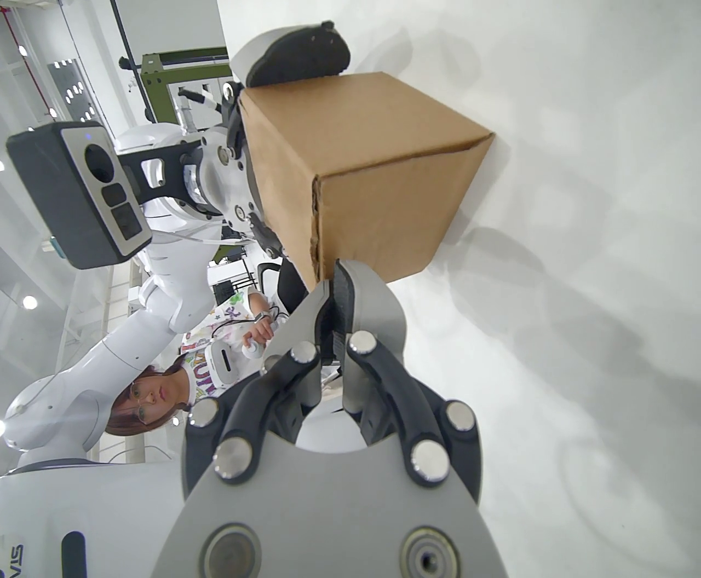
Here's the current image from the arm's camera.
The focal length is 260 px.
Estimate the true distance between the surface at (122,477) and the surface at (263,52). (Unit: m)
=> Around 0.505 m.
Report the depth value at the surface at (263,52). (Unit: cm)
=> Around 10.6 cm.
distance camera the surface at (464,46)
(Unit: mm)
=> Around 100 mm.
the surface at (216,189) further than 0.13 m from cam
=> Yes.
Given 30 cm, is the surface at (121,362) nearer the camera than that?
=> No.
